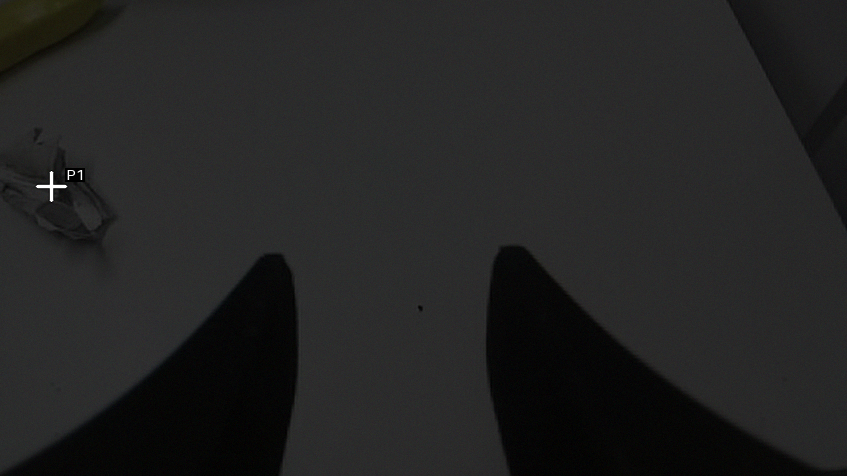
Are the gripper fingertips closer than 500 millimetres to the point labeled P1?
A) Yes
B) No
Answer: A)
